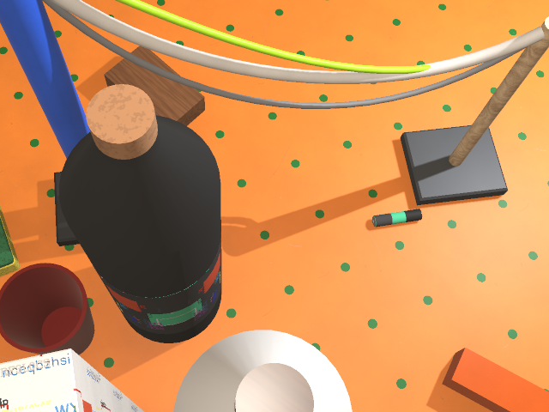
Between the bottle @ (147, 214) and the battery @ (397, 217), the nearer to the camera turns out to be the bottle.
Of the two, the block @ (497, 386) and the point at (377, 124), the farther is the point at (377, 124).
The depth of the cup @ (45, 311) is 56.1 cm.
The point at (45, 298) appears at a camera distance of 54.6 cm.
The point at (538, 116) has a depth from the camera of 68.0 cm.
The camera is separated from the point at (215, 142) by 64.6 cm.
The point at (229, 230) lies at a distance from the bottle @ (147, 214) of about 27.7 cm.
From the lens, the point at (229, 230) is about 61.4 cm away.
